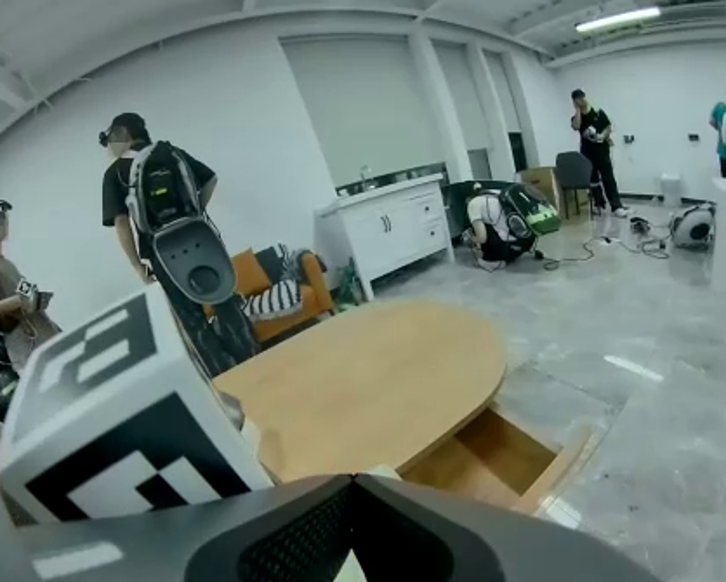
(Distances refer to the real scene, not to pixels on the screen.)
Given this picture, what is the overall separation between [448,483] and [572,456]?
15.8cm

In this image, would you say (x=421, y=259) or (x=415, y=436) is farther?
(x=421, y=259)

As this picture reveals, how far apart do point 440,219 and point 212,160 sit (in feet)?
6.162

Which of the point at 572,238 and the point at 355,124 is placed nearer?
the point at 572,238

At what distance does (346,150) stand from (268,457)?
2.598 metres

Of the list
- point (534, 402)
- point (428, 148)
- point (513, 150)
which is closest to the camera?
point (534, 402)

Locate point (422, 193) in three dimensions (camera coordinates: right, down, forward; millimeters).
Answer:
(484, -803, 2129)

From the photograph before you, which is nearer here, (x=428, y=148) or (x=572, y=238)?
(x=572, y=238)

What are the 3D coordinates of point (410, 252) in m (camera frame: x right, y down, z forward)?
(0.387, -0.316, 2.154)

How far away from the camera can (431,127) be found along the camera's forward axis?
9.128 feet

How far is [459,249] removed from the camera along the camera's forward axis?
8.759 feet

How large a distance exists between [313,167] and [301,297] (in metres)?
1.233

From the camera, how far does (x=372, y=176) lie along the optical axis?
254.4 centimetres

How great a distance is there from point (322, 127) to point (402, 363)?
2.473 meters

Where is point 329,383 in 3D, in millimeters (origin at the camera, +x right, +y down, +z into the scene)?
(-57, 153, 416)

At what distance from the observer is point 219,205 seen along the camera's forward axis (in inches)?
73.84

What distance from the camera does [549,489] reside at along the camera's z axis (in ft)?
0.589

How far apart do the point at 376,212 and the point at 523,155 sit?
3.198 metres

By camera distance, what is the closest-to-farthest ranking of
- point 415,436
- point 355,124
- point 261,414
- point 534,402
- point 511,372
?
point 415,436 → point 261,414 → point 534,402 → point 511,372 → point 355,124

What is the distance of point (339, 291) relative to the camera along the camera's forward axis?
2.224 meters

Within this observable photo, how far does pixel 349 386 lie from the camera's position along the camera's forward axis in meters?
0.390

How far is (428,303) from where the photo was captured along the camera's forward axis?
593 mm

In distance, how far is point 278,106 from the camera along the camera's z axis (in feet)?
6.440
